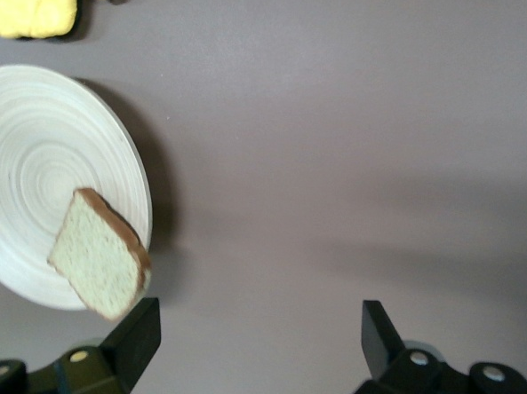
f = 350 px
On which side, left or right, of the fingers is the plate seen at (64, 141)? left
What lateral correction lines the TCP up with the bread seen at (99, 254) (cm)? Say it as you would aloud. twenty-one centimetres to the left
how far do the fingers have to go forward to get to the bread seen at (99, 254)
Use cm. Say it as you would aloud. twenty-four centimetres
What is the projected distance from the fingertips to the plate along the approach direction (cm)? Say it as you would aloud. twenty-seven centimetres
